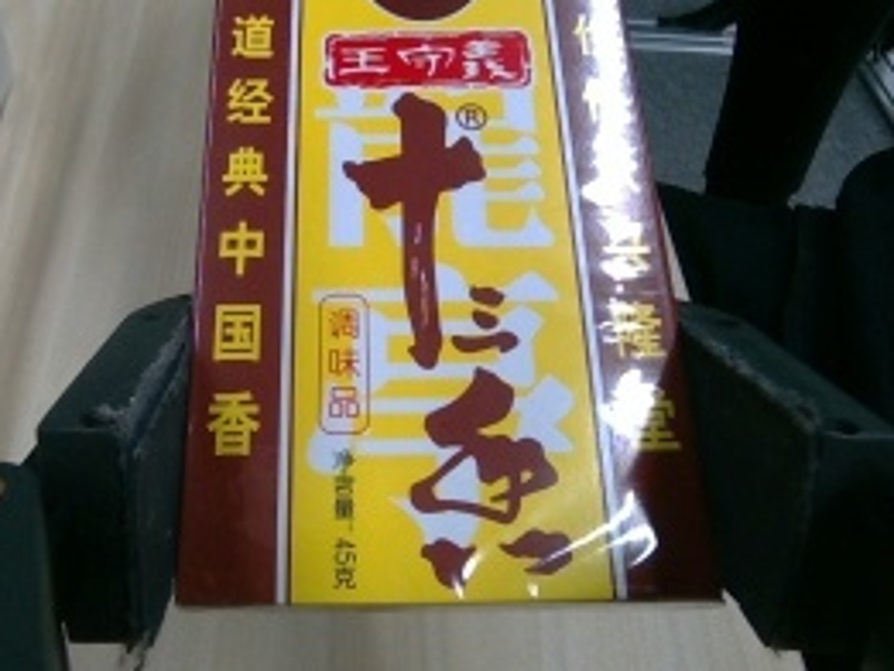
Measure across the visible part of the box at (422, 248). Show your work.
Real size ≈ 5.4 cm
Endpoints: (203, 248), (662, 248)
Size in the image = 662 - 203 = 459 px
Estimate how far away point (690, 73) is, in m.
1.293
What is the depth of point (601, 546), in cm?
7.7
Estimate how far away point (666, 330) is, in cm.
8.4
